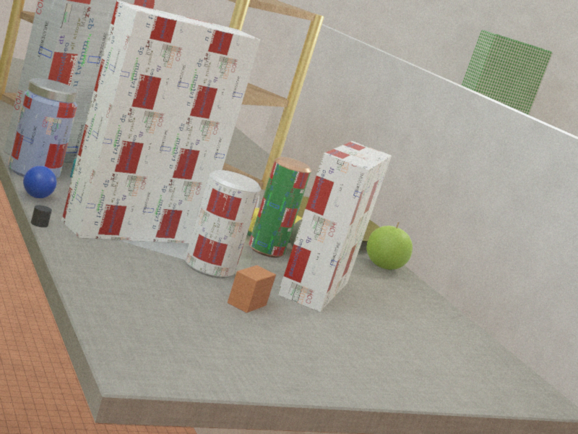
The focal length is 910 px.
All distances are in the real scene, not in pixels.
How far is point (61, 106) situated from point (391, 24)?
2525 millimetres

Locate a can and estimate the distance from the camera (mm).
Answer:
(279,207), 1248 mm

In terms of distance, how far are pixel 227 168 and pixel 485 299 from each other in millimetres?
506

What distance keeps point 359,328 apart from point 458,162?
64.5 cm

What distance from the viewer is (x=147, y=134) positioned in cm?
111.7

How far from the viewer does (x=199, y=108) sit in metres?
1.147

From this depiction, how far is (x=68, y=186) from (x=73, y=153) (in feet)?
0.405

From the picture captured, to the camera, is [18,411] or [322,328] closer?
[322,328]

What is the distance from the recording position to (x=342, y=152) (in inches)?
44.38

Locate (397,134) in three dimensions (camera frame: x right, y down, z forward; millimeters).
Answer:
(221, -169, 1859)

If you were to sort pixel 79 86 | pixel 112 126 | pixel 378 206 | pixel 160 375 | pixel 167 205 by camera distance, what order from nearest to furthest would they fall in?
1. pixel 160 375
2. pixel 112 126
3. pixel 167 205
4. pixel 79 86
5. pixel 378 206

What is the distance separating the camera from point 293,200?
1.250m

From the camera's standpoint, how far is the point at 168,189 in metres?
1.167

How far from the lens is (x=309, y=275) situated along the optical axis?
44.28 inches

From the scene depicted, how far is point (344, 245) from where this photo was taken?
1.123 meters

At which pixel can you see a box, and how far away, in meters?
(157, 125), 1.120 meters

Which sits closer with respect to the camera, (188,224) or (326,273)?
(326,273)

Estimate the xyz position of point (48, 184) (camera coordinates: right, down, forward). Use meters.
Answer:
(-0.314, -0.043, 1.194)

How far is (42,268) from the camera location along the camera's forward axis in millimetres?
1029
